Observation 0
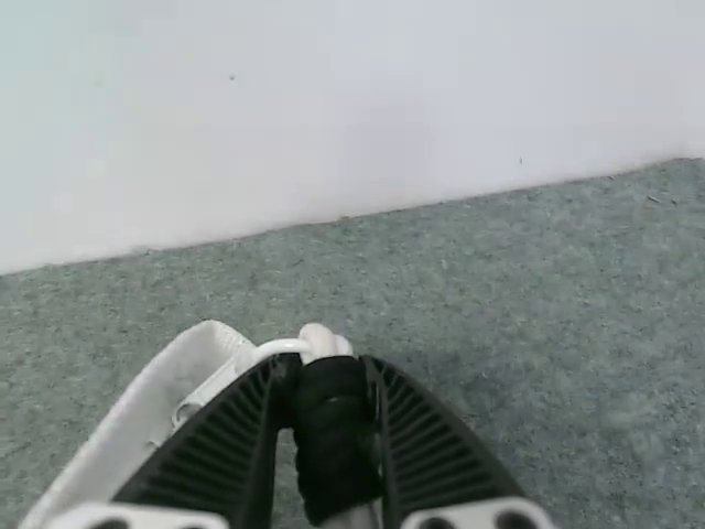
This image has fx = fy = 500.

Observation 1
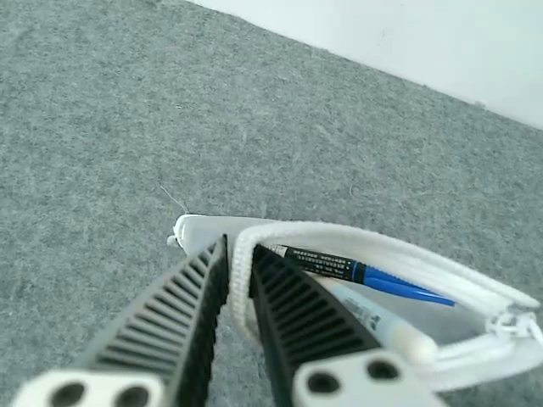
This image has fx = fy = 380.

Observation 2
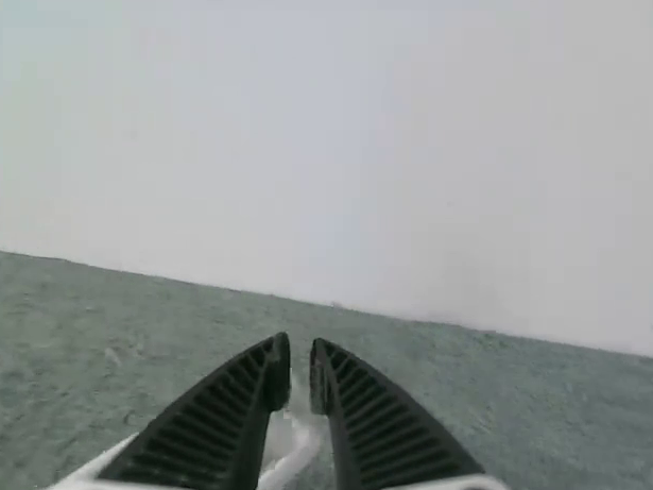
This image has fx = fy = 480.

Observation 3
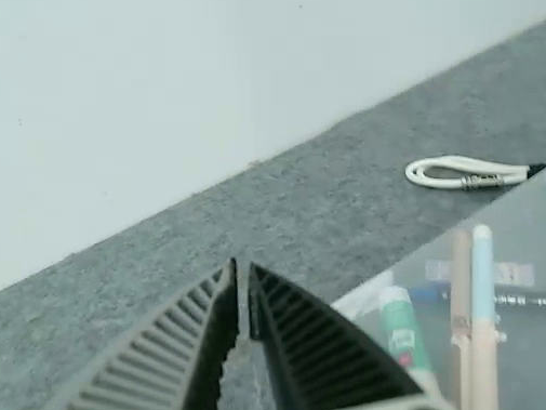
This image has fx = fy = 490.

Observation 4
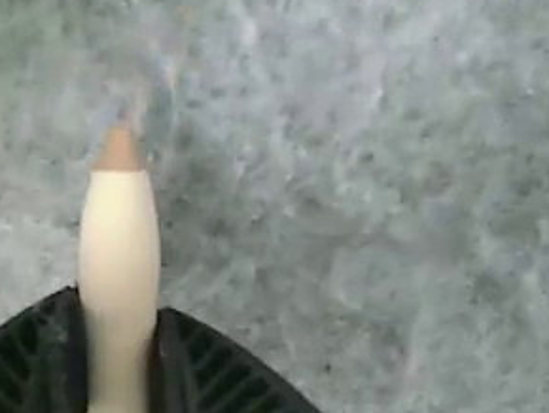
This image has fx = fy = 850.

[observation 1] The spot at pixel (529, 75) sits 18.2 inches from the camera.
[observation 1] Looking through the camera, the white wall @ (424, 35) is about 18.2 inches away.
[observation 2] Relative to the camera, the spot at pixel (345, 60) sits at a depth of 15.8 inches.
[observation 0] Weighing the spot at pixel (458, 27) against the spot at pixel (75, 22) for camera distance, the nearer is the spot at pixel (75, 22).
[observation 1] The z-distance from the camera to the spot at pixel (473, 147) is 18.4 inches.
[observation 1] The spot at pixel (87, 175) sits 14.1 inches from the camera.
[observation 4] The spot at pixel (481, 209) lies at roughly 5.6 inches from the camera.
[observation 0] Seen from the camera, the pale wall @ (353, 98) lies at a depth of 14.9 inches.
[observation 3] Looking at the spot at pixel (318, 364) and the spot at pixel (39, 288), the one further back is the spot at pixel (39, 288).
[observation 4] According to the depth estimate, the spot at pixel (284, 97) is 5.1 inches from the camera.
